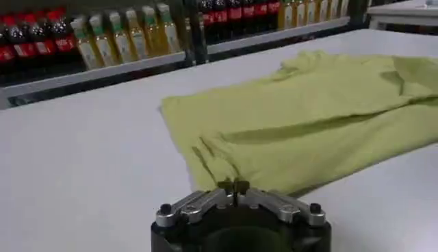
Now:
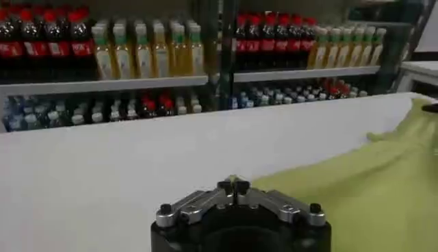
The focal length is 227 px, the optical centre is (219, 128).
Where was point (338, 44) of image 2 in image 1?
[304, 1]
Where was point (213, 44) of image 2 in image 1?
[182, 19]
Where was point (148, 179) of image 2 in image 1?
[121, 115]
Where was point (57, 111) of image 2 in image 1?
hidden
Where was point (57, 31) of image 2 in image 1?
[40, 31]
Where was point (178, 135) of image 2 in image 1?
[146, 89]
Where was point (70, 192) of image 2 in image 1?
[64, 130]
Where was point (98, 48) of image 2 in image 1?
[80, 41]
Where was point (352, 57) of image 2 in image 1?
[320, 12]
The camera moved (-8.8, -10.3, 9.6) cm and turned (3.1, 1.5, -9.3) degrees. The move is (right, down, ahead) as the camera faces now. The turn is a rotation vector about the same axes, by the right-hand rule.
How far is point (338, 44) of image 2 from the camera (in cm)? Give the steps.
In image 1: (304, 1)
Lens distortion: small
Without the rotation = (304, 1) rotated by (-3.1, -1.5, 9.3) degrees = (313, 32)
Disparity in x = 313 - 338 = -25 px
Pixels from centre = 313 - 219 = 94 px
Depth = (focal length * move right - pixels from centre * move ahead) / disparity = (227 * (-8.8) - 94 * 9.6) / (-25) = (-1997.6 - 902.4) / (-25) = -2900 / (-25) = 116.0 cm
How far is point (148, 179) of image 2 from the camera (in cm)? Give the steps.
In image 1: (121, 115)
Lens distortion: small
Without the rotation = (121, 115) rotated by (-3.1, -1.5, 9.3) degrees = (117, 111)
Disparity in y = 111 - 179 = -68 px
Pixels from centre = 111 - 128 = -17 px
Depth = (focal length * move down - pixels from centre * move ahead) / disparity = (227 * (-10.3) - (-17) * 9.6) / (-68) = (-2338.1 - (-163.2)) / (-68) = -2174.9 / (-68) = 32.0 cm
